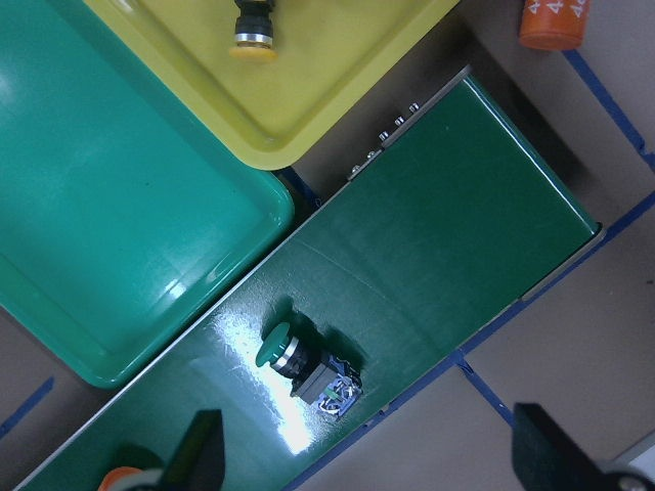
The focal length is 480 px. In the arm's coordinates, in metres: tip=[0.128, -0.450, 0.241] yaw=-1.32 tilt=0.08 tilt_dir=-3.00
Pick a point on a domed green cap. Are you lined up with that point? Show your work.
Domed green cap: pixel (278, 340)
Going straight down, the gripper lands at: (349, 280)
Gap right in the image ≈ -0.051 m
Gap up in the image ≈ -0.042 m
Image right, in the arm's axes = (cos(yaw), sin(yaw)) = (cos(-1.32), sin(-1.32)) = (0.248, -0.969)
Image up, in the arm's axes = (-sin(yaw), cos(yaw)) = (0.969, 0.248)
Move = gap right · image right + gap up · image up = -0.051 · (0.248, -0.969) + (-0.042) · (0.969, 0.248) = (-0.053, 0.039) m
Target = tip + move = (0.128, -0.450) + (-0.053, 0.039) = (0.075, -0.411) m
Distance to move = √((-0.053)² + 0.039²) = 0.066 m
Lined up (within 0.02 m)? 0.066 ≥ 0.02, so no
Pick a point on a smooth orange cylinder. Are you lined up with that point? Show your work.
Smooth orange cylinder: pixel (554, 25)
Going straight down, the gripper lands at: (349, 280)
Gap right in the image ≈ 0.144 m
Gap up in the image ≈ 0.171 m
Image right, in the arm's axes = (cos(yaw), sin(yaw)) = (cos(-1.32), sin(-1.32)) = (0.248, -0.969)
Image up, in the arm's axes = (-sin(yaw), cos(yaw)) = (0.969, 0.248)
Move = gap right · image right + gap up · image up = 0.144 · (0.248, -0.969) + 0.171 · (0.969, 0.248) = (0.201, -0.097) m
Target = tip + move = (0.128, -0.450) + (0.201, -0.097) = (0.329, -0.547) m
Distance to move = √(0.201² + (-0.097)²) = 0.223 m
Lined up (within 0.02 m)? 0.223 ≥ 0.02, so no
